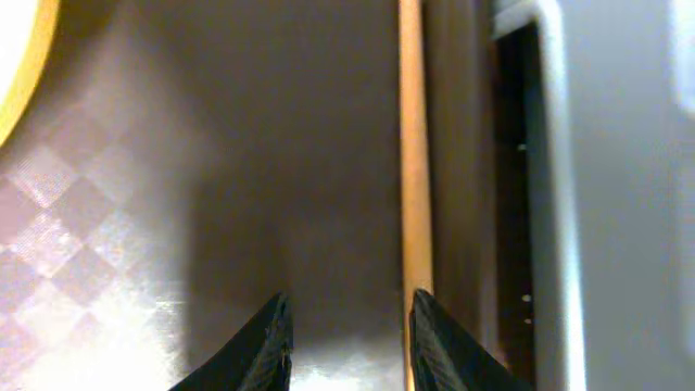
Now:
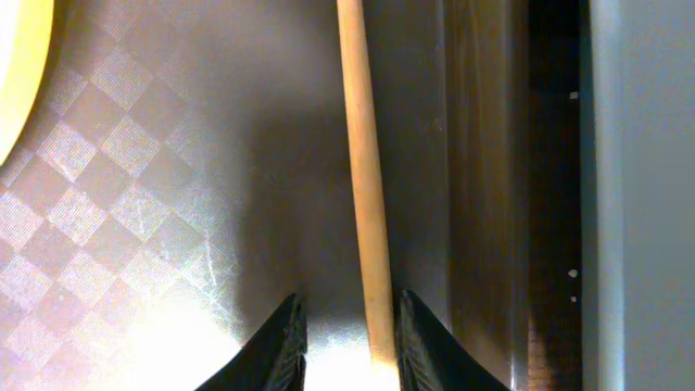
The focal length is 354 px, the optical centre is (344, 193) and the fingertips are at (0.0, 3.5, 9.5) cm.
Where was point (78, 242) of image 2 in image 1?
[44, 274]
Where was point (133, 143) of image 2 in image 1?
[120, 170]
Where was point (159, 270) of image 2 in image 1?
[135, 304]
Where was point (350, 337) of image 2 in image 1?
[332, 368]
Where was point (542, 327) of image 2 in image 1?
[502, 348]
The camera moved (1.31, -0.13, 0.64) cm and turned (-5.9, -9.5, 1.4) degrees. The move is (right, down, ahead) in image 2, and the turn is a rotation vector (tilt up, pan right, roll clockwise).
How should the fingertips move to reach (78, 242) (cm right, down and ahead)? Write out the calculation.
In image 1: (44, 274)
Lens distortion: small
Without the rotation = (44, 274) rotated by (5.9, 9.5, -1.4) degrees = (138, 235)
Parallax in x = 138 - 78 = 60 px
Pixels from centre = 138 - 344 = -206 px
Depth = (focal length × move right - pixels from centre × move ahead) / parallax = (354 × 1.31 - (-206) × 0.64) / 60 = (463.74 - (-131.84)) / 60 = 595.58 / 60 = 9.9 cm
Right of the camera = (x - centre x) × depth / focal length = (78 - 344) × 9.9 / 354 = -7.4 cm
Down from the camera = (y - centre y) × depth / focal length = (242 - 193) × 9.9 / 354 = 1.4 cm
From the fingertips = (right, down, depth) - fingertips = (-7.4, 1.4, 9.9) - (0.0, 3.5, 9.5) = (-7.4, -2.1, 0.4) cm
Would closing now pinch that exact spot? no
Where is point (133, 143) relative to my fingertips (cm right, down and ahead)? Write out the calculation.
In image 1: (120, 170)
Lens distortion: small
Without the rotation = (120, 170) rotated by (5.9, 9.5, -1.4) degrees = (192, 141)
Parallax in x = 192 - 133 = 59 px
Pixels from centre = 192 - 344 = -152 px
Depth = (focal length × move right - pixels from centre × move ahead) / parallax = (354 × 1.31 - (-152) × 0.64) / 59 = (463.74 - (-97.28)) / 59 = 561.02 / 59 = 9.5 cm
Right of the camera = (x - centre x) × depth / focal length = (133 - 344) × 9.5 / 354 = -5.7 cm
Down from the camera = (y - centre y) × depth / focal length = (143 - 193) × 9.5 / 354 = -1.3 cm
From the fingertips = (right, down, depth) - fingertips = (-5.7, -1.3, 9.5) - (0.0, 3.5, 9.5) = (-5.7, -4.8, 0.0) cm
Would closing now pinch that exact spot? no
